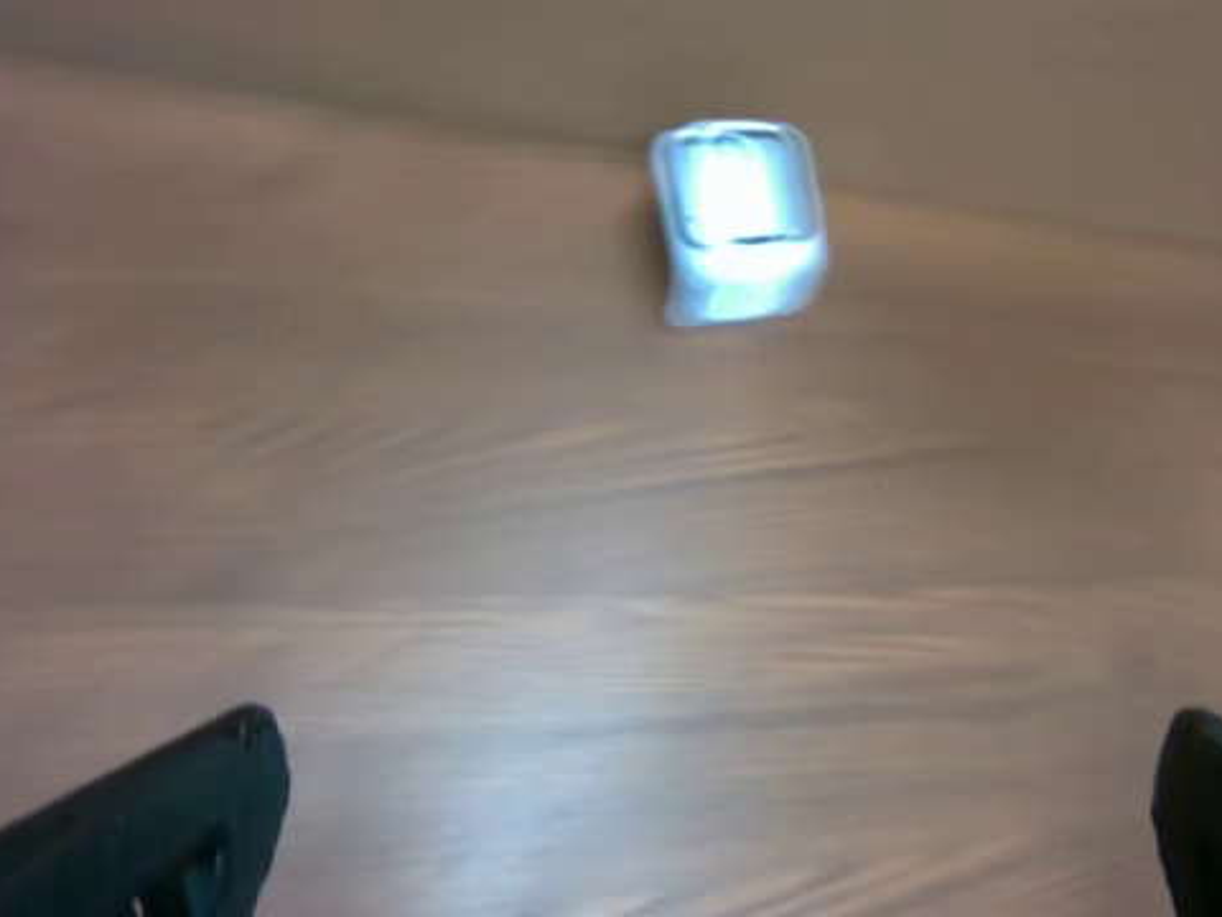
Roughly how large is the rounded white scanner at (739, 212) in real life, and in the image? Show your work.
Physical size: about 14.4 cm
Edge pixels: (730, 120), (751, 320)
Size in the image = sqrt((751 - 730)^2 + (320 - 120)^2) = 201 px
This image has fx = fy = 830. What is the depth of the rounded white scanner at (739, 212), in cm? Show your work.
Distance = focal length * physical size / size in the image = 830 * 14.4 / 201 = 59.5 cm
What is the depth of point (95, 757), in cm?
39.3
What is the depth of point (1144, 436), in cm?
72.5
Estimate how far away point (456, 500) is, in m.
0.505
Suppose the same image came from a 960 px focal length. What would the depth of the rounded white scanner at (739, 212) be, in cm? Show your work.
Distance = focal length * physical size / size in the image = 960 * 14.4 / 201 = 68.8 cm
